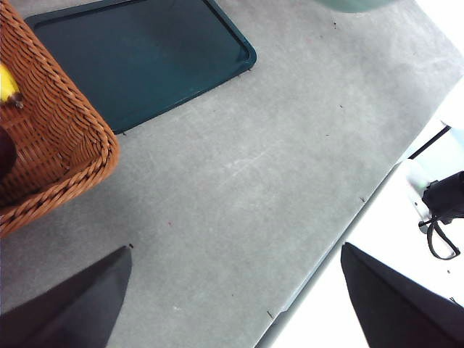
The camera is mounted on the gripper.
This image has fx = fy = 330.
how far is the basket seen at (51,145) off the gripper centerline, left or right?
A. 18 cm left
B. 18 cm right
A
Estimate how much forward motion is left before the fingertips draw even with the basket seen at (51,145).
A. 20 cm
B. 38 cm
A
